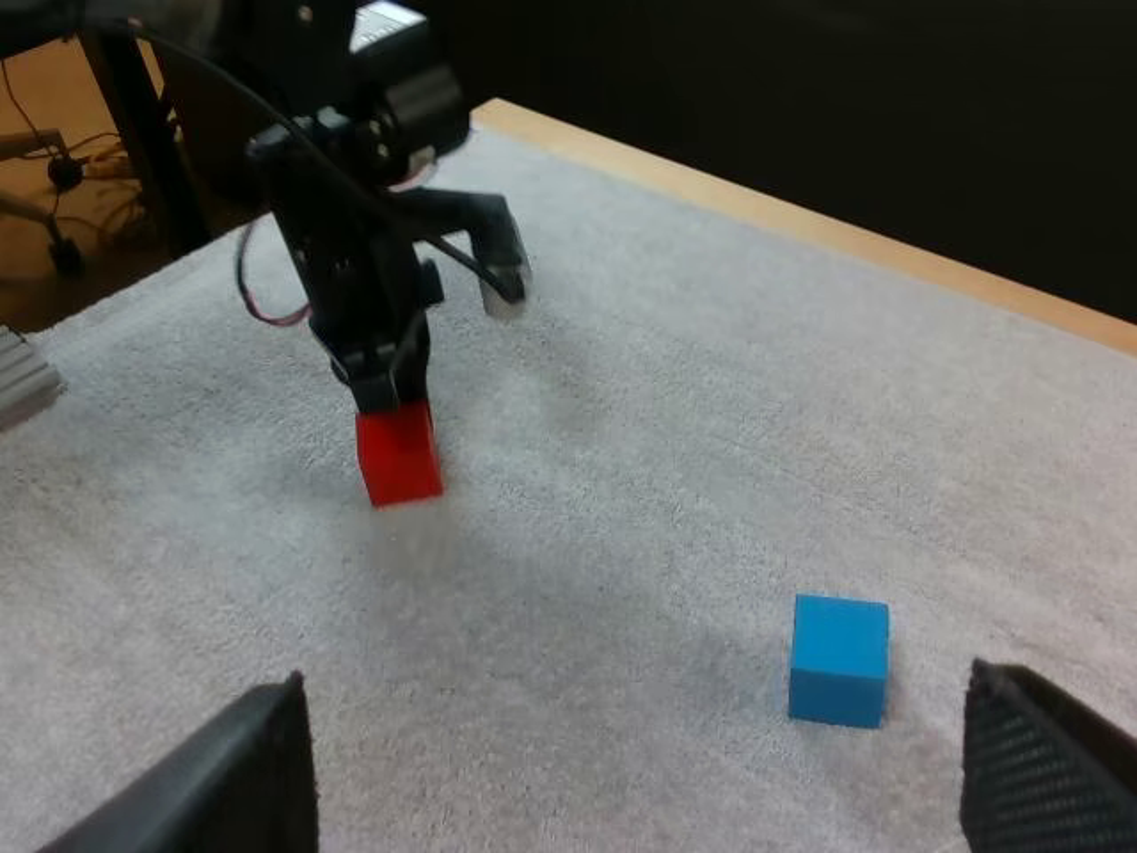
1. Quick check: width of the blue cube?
3.9 centimeters.
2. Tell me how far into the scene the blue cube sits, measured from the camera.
46.1 centimeters.
